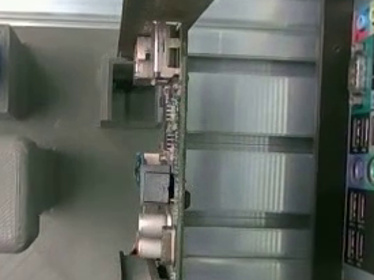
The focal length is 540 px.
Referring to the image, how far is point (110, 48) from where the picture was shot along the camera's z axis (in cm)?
26.9

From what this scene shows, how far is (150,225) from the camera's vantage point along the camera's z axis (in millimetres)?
145

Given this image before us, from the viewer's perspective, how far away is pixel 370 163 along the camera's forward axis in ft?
0.820

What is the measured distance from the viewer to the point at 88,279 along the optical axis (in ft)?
0.864

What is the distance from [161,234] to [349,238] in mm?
149

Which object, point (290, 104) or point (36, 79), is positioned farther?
point (290, 104)

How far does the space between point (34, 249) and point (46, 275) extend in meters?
0.015

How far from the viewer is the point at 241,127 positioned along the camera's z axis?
28.4 centimetres

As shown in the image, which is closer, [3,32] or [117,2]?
[3,32]

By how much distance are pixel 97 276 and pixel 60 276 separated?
19 millimetres

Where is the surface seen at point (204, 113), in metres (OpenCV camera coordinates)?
(0.008, -0.013, 0.281)

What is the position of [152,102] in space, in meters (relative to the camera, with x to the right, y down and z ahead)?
(-0.017, -0.018, 0.260)

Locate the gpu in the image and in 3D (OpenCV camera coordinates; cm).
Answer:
(161, 187), at (-0.7, 1.3, 14.3)

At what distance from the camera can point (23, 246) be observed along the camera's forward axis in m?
0.126

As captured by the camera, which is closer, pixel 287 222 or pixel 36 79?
pixel 36 79

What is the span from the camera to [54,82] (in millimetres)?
264

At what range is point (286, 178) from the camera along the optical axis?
0.286 meters

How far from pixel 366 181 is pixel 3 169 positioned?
18.0 centimetres
